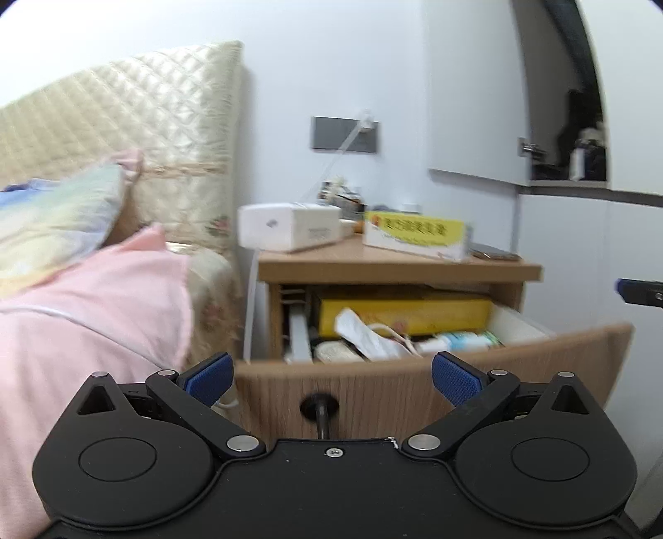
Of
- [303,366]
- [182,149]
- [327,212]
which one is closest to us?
[303,366]

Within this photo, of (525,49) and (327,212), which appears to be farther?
(525,49)

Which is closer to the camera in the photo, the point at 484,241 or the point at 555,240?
the point at 555,240

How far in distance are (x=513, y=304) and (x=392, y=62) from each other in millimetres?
686

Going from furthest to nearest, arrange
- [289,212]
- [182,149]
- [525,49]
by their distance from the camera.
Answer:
1. [525,49]
2. [182,149]
3. [289,212]

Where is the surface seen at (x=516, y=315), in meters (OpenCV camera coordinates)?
(0.257, 0.053, 0.389)

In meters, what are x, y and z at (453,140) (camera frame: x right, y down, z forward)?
(0.314, -0.371, 0.736)

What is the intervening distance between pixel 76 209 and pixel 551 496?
0.593 meters

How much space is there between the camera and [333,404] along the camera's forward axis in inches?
6.48

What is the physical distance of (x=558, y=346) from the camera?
7.46 inches

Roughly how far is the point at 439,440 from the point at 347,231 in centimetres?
50.2

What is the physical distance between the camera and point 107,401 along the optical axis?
7.2cm

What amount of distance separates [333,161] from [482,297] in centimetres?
48.8

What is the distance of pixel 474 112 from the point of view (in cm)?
71.8

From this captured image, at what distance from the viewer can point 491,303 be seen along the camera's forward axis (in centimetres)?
43.6

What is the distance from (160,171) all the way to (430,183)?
660 mm

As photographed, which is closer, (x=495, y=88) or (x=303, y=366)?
(x=303, y=366)

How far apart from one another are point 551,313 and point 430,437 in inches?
32.95

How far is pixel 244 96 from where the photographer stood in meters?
0.650

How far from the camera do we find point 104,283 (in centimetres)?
24.6

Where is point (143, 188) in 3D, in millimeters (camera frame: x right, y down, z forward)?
(-406, -188, 536)

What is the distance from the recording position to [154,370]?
0.209 metres

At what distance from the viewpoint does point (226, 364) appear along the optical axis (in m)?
0.128
